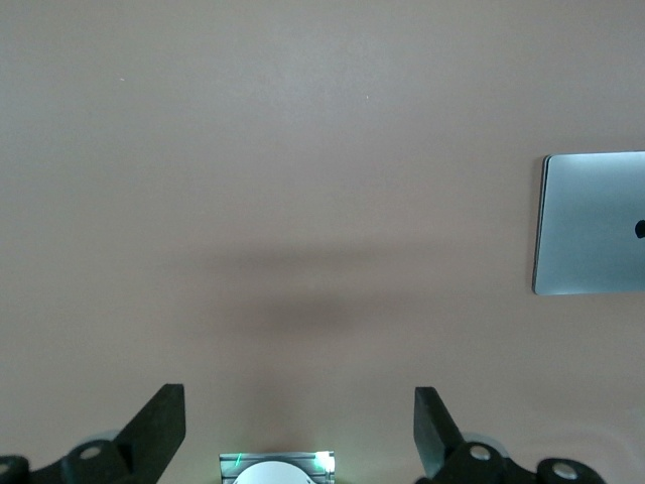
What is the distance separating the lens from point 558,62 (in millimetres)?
517

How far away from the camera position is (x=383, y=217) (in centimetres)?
56.5

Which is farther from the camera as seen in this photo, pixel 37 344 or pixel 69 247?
pixel 37 344

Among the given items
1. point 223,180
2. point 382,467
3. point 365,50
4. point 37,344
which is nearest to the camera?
point 365,50

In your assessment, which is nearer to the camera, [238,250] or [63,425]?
[238,250]

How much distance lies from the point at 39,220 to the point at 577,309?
81.7cm

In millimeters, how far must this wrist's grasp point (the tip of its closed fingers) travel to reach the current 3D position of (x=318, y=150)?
424

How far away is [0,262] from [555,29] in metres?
0.843

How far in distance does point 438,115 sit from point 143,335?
0.545m

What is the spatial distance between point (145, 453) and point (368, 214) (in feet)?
1.552

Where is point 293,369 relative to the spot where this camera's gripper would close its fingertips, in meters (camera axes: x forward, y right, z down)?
(0.458, -0.040, 0.134)

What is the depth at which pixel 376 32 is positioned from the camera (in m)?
0.505

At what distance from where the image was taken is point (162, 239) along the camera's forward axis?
0.568 meters

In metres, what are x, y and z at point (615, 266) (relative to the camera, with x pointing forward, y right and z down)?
(0.584, 0.437, 0.031)

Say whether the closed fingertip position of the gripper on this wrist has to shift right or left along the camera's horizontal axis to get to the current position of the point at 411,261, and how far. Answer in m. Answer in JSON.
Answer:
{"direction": "right", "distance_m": 0.138}

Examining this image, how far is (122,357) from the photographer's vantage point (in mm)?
612

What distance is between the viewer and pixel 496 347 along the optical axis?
2.024ft

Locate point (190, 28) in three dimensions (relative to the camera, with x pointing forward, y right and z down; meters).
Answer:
(0.501, -0.174, -0.281)

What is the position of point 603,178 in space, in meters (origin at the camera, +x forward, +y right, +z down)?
(0.552, 0.396, -0.096)

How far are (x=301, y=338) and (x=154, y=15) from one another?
48.8 cm

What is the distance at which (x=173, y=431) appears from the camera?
0.140 m

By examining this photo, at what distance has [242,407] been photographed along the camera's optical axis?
2.092ft

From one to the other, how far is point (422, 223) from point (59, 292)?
1.813 feet

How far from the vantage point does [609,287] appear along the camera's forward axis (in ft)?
1.942

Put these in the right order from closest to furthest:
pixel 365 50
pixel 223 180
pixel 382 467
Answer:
pixel 365 50 < pixel 223 180 < pixel 382 467

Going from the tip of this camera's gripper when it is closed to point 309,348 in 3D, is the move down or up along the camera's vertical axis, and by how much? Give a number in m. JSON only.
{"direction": "down", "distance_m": 0.098}

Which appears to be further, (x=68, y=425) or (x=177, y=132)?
(x=68, y=425)
